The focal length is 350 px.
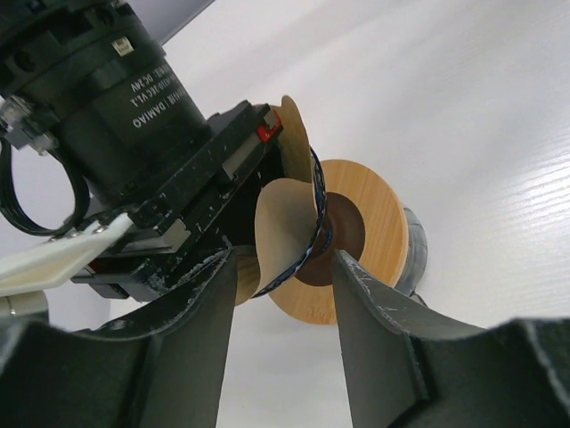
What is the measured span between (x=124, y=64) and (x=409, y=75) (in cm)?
31.3

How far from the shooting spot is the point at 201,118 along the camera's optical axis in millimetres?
149

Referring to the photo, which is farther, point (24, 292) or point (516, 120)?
point (516, 120)

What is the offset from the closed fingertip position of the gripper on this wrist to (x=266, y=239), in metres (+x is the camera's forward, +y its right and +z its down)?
(0.015, -0.008, -0.007)

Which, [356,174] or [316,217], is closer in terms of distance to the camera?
[316,217]

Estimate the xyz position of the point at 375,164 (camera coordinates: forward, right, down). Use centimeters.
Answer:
(35.7, 9.0, -5.4)

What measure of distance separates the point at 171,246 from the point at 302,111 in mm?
347

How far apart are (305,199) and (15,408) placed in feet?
0.497

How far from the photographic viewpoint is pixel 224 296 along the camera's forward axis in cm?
11.8

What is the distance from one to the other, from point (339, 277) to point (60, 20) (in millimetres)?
127

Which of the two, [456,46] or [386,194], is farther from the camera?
[456,46]

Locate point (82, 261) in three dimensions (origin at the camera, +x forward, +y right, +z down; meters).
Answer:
(0.109, -0.065, 0.014)

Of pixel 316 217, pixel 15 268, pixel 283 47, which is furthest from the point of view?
pixel 283 47

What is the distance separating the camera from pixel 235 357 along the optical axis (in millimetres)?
402

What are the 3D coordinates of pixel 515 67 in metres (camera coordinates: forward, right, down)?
(0.302, 0.199, -0.131)

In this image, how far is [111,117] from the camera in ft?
0.400

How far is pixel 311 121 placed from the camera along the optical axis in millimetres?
418

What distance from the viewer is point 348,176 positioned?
251mm

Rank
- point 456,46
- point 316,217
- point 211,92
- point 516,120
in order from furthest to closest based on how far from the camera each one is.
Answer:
point 211,92, point 456,46, point 516,120, point 316,217

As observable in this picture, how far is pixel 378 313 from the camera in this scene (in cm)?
8.1

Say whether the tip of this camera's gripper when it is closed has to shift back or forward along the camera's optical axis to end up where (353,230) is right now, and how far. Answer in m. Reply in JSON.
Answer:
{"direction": "forward", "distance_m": 0.088}

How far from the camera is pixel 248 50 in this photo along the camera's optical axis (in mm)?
523

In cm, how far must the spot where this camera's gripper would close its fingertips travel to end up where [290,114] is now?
6.7

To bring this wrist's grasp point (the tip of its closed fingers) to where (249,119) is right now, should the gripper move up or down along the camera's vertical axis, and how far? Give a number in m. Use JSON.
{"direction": "up", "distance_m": 0.061}

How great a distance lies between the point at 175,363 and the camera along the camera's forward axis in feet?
0.223

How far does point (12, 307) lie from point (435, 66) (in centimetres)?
37.7

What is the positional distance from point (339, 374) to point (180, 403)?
0.940 feet
